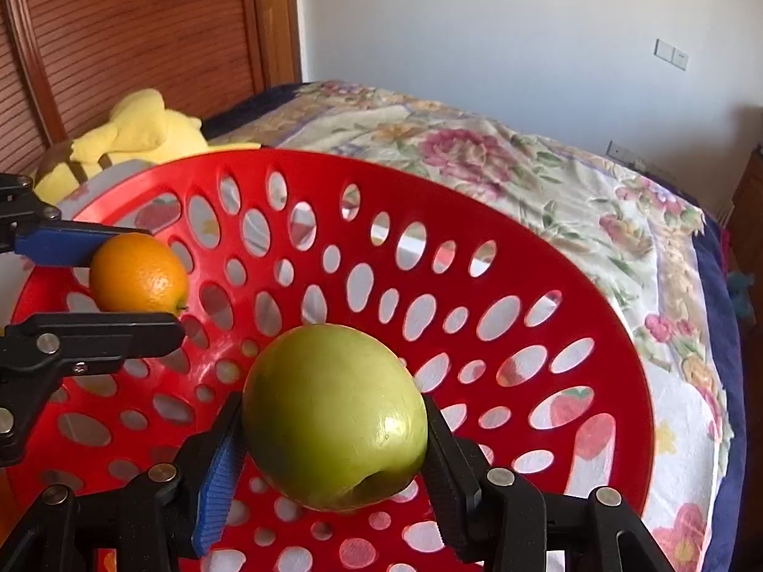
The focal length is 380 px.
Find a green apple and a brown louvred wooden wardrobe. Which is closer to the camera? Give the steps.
Green apple: at (335, 412), depth ≈ 8.1 cm
Brown louvred wooden wardrobe: at (190, 21), depth ≈ 77.5 cm
Compare the depths: 8.1 < 77.5
Answer: green apple
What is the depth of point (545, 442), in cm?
12.3
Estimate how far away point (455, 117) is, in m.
1.048
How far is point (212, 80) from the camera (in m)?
0.950
